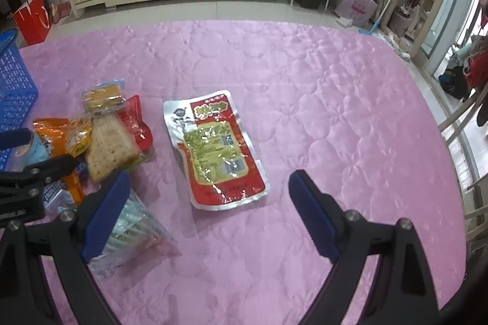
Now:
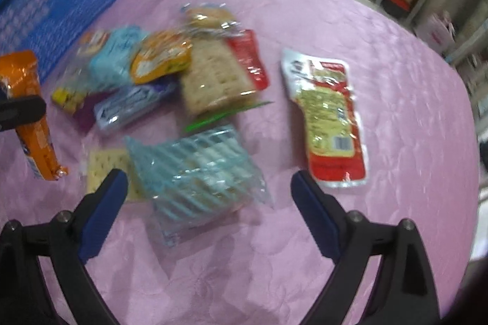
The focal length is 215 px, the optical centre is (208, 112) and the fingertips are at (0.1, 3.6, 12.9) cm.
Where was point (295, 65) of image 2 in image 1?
[177, 113]
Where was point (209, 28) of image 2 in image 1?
[98, 109]
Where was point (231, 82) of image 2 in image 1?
[118, 149]
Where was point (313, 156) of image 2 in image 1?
[204, 187]
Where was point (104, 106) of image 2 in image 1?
[43, 191]
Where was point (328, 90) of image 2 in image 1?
[212, 124]
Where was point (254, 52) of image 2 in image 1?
[138, 115]
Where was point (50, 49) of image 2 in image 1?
out of view
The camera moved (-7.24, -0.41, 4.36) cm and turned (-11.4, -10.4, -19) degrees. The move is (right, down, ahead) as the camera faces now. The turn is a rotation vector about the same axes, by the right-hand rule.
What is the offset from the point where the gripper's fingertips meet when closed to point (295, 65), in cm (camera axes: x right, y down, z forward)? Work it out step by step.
Match in image 1: (177, 113)
Lens distortion: too large to triangulate
Depth by eye ~ 20.8 cm
Right of the camera ~ 9.1 cm
Down from the camera ~ -4.9 cm
From the fingertips = (right, down, depth) - fingertips = (9.1, -4.9, 20.8) - (0.1, 3.6, 12.9) = (9.0, -8.5, 7.9) cm
Would the fingertips close on that exact spot? no
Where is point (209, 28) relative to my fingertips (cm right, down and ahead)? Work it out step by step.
Match in image 1: (98, 109)
Lens distortion: too large to triangulate
Depth by eye ~ 21.3 cm
Right of the camera ~ 0.1 cm
Down from the camera ~ -8.8 cm
From the fingertips = (right, down, depth) - fingertips = (0.1, -8.8, 21.3) - (0.1, 3.6, 12.9) = (0.0, -12.4, 8.4) cm
Would the fingertips close on that exact spot? no
